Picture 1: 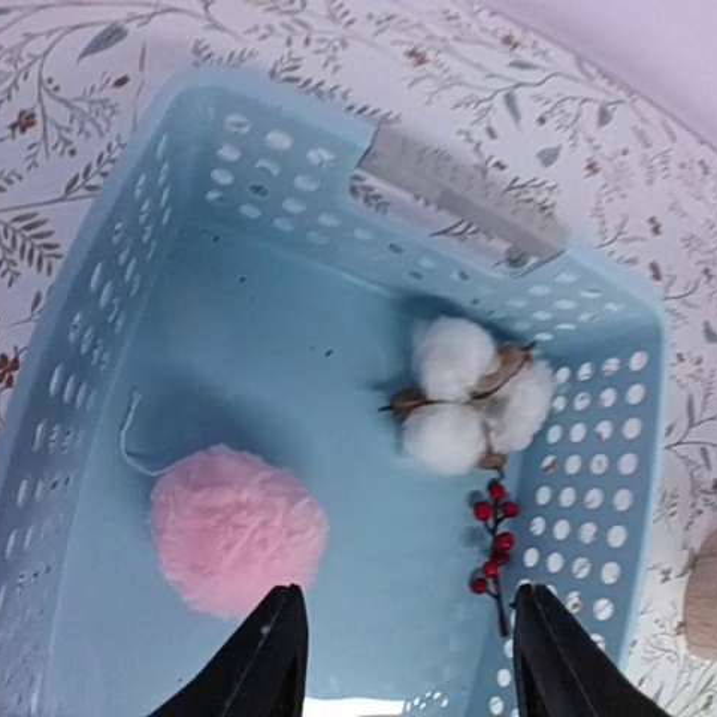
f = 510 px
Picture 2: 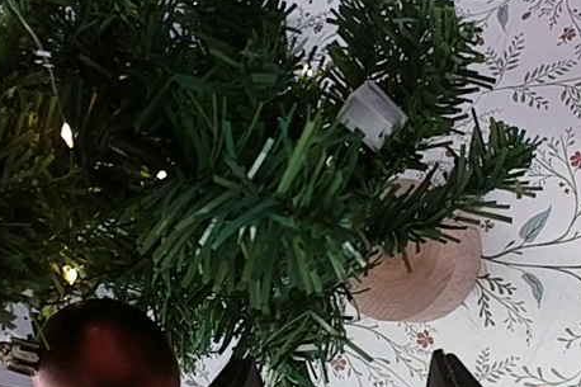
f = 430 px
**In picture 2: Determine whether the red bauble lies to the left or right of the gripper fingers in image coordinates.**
left

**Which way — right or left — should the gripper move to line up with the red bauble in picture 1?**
right

